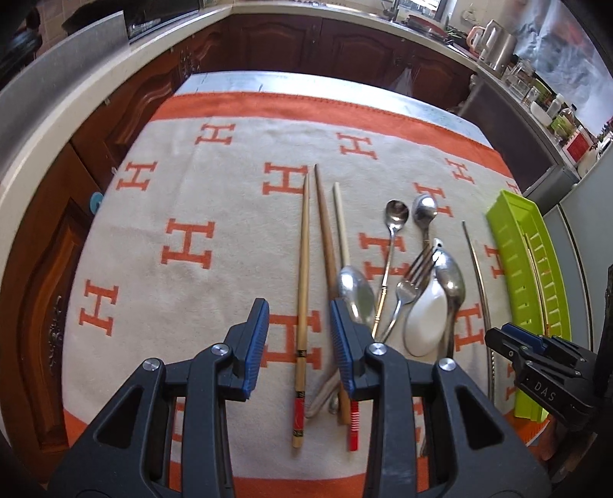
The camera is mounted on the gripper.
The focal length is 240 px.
For this image, is the camera closer to the surface at (197, 202) or not, when compared with the surface at (454, 297)? Reply YES or NO.
NO

The wooden chopstick seen at (302, 276) — depth?
18.2 cm

What's the distance to the surface at (289, 436) from the camera position?
12.5 cm

For this image, determine the depth of the surface at (453, 235).
22.4 cm

